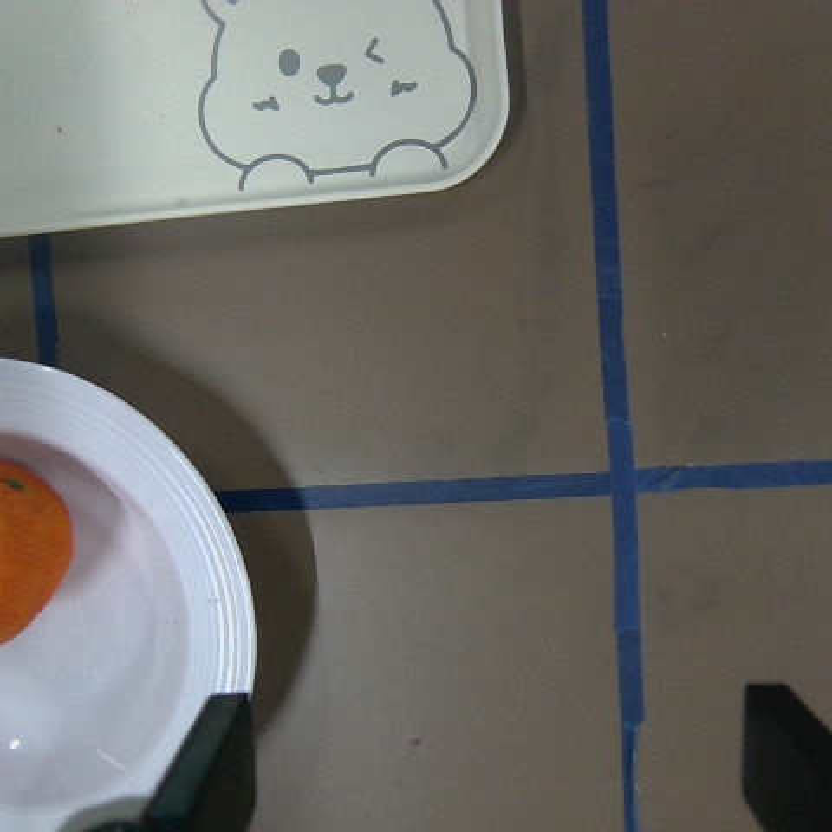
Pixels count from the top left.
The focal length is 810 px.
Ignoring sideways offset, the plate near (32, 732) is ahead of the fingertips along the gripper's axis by one hundred ninety millimetres.
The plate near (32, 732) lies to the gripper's left.
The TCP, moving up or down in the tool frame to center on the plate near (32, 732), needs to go one hundred six millimetres down.
